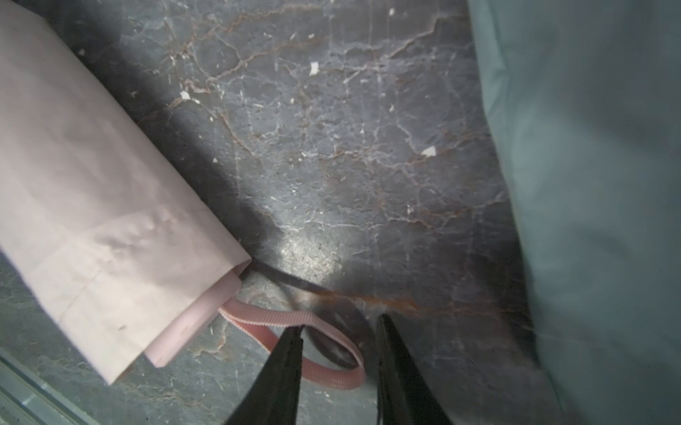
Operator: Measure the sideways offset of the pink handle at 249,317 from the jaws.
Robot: Left: 36 millimeters.
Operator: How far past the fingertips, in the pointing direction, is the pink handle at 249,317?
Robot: ~6 millimeters.
